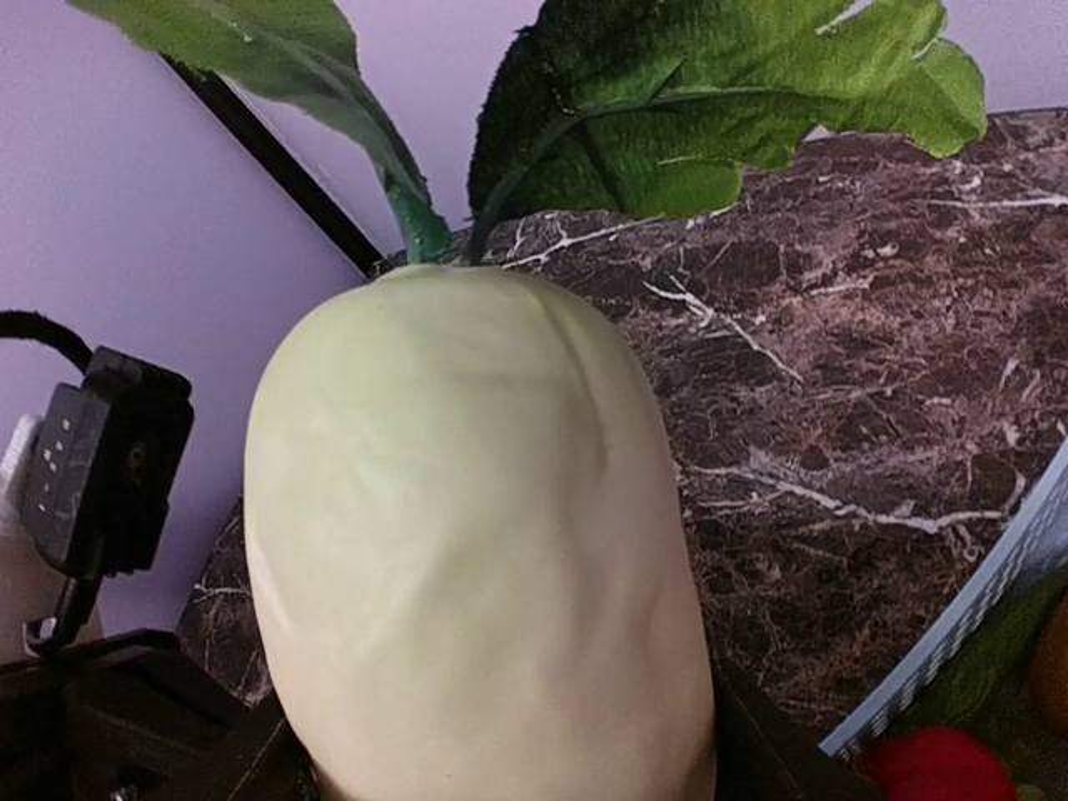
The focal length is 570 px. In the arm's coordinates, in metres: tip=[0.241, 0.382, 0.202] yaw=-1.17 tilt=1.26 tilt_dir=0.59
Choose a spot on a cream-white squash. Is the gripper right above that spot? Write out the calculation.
Cream-white squash: pixel (476, 596)
Spot straight below the gripper: (520, 691)
Gap right in the picture ≈ 0.019 m (as if seen from straight overhead; perspective puts the point's pixel left of the landing spot)
Gap up in the picture ≈ -0.001 m
Picture right, in the arm's axes = (cos(yaw), sin(yaw)) = (cos(-1.17), sin(-1.17)) = (0.390, -0.921)
Picture up, in the arm's axes = (-sin(yaw), cos(yaw)) = (0.921, 0.390)
Move = gap right × picture right + gap up × picture up = 0.019 × (0.390, -0.921) + (-0.001) × (0.921, 0.390) = (0.006, -0.018) m
New position = tip + move = (0.241, 0.382) + (0.006, -0.018) = (0.247, 0.364) m
Length of the move = √(0.006² + (-0.018)²) = 0.019 m
Lined up (within 0.02 m)? 0.019 < 0.02, so yes
